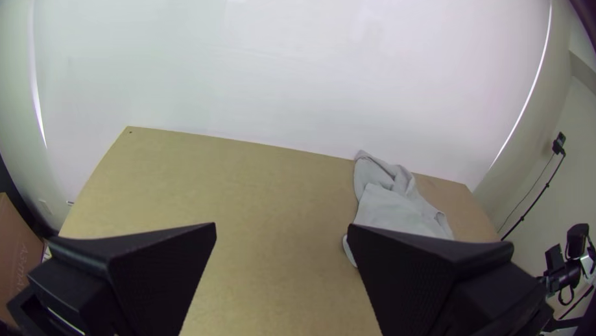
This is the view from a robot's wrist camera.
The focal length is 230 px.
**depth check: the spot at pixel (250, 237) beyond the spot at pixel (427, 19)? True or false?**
False

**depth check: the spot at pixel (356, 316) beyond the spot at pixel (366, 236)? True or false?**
True

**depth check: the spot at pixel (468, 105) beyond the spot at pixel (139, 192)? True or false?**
True

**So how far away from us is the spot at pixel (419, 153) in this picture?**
Approximately 65.7 centimeters

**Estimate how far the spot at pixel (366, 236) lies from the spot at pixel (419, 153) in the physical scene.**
Approximately 68.1 centimeters

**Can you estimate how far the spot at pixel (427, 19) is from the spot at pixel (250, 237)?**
Approximately 60.6 centimeters

